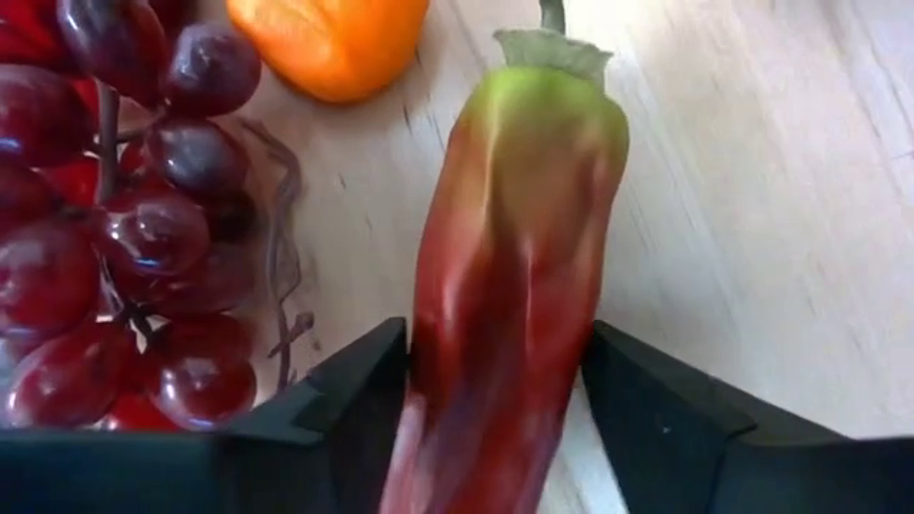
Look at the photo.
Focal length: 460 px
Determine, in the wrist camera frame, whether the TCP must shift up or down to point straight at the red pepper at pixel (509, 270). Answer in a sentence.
Nudge it up.
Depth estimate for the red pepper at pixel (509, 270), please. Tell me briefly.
Around 82 mm.
